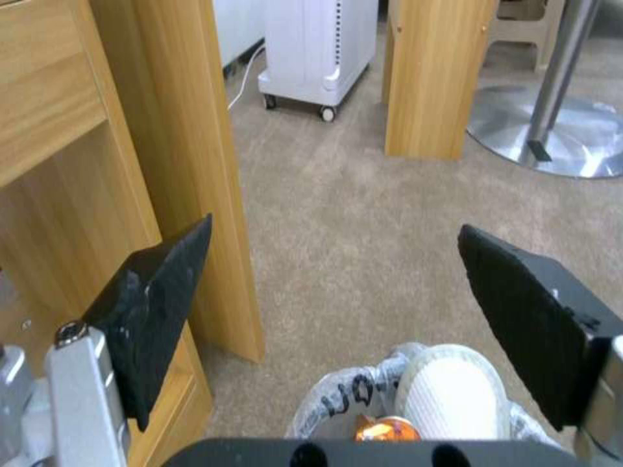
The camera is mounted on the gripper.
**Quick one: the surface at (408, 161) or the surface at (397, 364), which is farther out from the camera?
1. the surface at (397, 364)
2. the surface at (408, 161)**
2

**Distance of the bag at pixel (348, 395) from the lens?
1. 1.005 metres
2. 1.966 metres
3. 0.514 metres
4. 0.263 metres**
4

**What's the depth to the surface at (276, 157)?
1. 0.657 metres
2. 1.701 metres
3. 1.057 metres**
3

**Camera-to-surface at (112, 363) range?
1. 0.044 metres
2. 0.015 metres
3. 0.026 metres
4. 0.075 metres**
4

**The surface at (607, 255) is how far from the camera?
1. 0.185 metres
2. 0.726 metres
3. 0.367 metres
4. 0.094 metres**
2

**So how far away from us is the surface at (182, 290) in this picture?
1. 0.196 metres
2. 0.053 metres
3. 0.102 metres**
3

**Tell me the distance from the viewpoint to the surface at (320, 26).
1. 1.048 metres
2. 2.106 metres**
1

